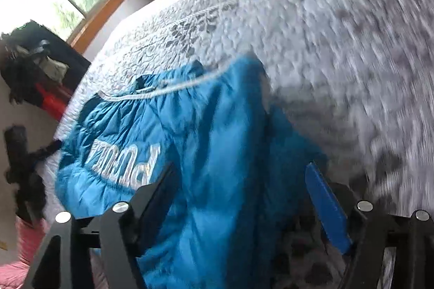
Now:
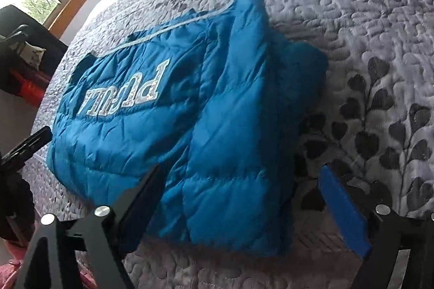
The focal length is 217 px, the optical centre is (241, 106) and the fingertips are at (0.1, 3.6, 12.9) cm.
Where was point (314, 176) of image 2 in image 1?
[294, 275]
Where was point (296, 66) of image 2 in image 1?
[285, 169]
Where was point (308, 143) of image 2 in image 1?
[294, 244]
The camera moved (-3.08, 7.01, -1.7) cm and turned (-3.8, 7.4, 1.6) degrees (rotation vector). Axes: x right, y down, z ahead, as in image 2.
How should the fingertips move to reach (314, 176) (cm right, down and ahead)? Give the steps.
Match in image 1: (294, 275)
Lens distortion: too large to triangulate
Depth by eye ≈ 16.3 cm
Right of the camera ≈ 5.9 cm
Down from the camera ≈ 5.7 cm
Offset = (right, down, depth) − fingertips = (5.9, 5.7, 16.3) − (0.1, 3.6, 12.9) = (5.8, 2.1, 3.4) cm
If I closed now, would that point be between the fingertips? no
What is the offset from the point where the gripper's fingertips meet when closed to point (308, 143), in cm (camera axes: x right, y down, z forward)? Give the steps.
Match in image 1: (294, 244)
Lens distortion: too large to triangulate
Depth by eye ≈ 17.7 cm
Right of the camera ≈ 5.7 cm
Down from the camera ≈ 3.1 cm
Offset = (right, down, depth) − fingertips = (5.7, 3.1, 17.7) − (0.1, 3.6, 12.9) = (5.6, -0.5, 4.8) cm
If I closed now, would that point be between the fingertips? no
